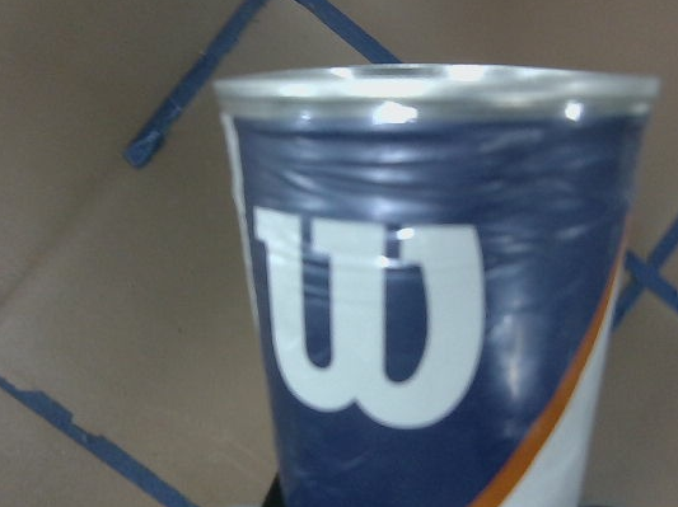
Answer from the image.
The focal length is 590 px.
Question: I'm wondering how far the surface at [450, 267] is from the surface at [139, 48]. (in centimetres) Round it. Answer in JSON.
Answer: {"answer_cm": 23}

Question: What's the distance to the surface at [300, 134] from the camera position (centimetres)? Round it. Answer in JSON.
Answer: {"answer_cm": 12}

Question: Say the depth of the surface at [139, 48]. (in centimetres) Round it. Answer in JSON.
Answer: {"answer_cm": 29}

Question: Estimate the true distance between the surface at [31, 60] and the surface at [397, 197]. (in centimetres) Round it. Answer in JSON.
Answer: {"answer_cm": 25}

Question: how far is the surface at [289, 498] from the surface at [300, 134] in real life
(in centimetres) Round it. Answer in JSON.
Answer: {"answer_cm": 8}

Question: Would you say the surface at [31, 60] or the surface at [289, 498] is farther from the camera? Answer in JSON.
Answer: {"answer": "surface at [31, 60]"}

